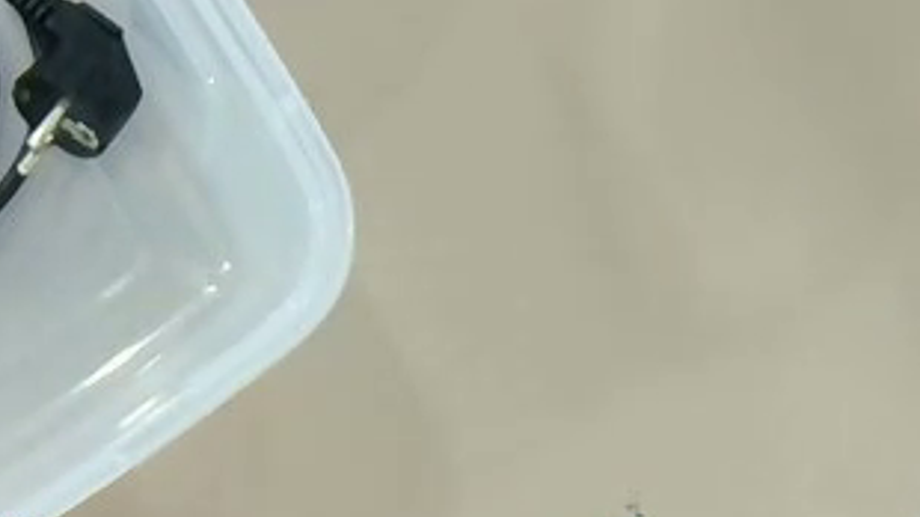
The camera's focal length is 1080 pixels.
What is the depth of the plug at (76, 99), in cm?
35.5
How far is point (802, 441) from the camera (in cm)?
40.7
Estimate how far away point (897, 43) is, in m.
0.433
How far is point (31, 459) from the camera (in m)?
0.358
